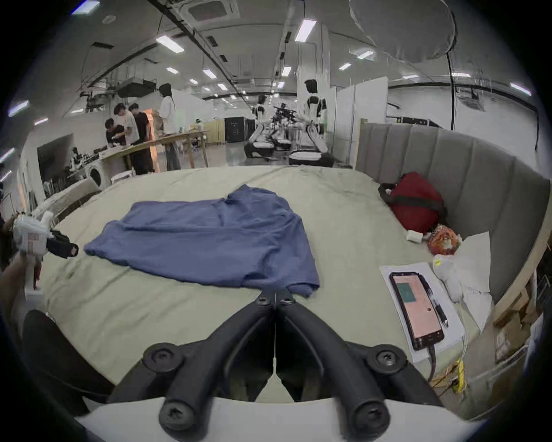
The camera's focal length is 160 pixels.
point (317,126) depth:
2.18 metres
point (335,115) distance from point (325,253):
4.19 metres
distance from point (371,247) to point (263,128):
3.84 metres
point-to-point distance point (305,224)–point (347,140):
3.40 metres
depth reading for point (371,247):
0.35 metres
